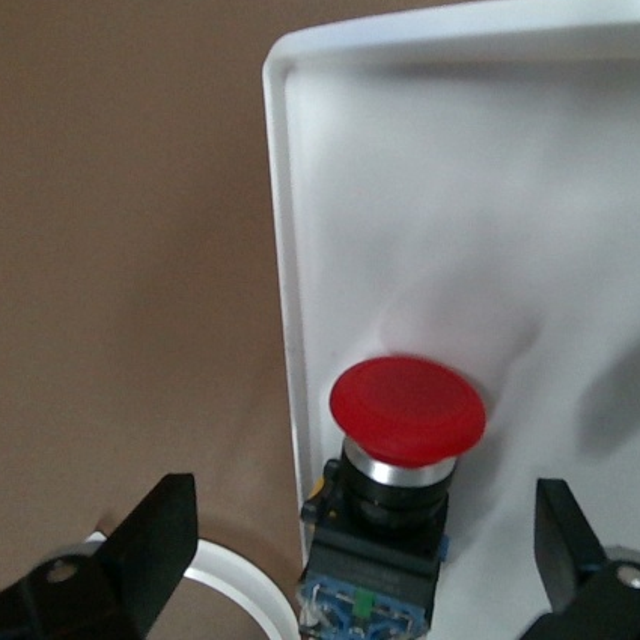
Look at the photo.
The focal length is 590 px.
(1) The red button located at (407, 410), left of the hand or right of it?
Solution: I'd say right.
